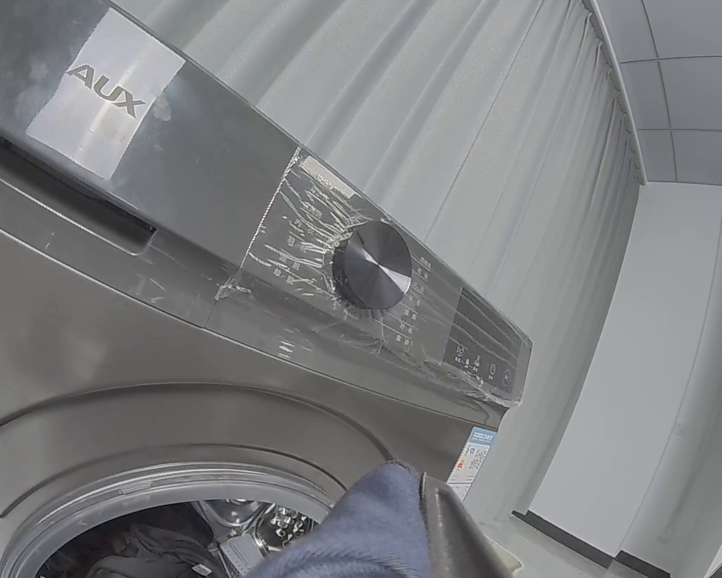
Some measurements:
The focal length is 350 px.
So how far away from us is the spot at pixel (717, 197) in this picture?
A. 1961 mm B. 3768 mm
A.
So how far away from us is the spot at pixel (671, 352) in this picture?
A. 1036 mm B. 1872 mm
B.
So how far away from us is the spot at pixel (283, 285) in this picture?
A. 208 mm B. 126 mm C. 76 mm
A.
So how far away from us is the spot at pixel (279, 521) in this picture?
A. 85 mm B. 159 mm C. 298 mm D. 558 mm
D.
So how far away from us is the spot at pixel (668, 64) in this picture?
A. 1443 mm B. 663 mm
A.
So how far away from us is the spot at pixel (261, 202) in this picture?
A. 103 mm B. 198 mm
B.
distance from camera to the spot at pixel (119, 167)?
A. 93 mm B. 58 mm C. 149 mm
C.
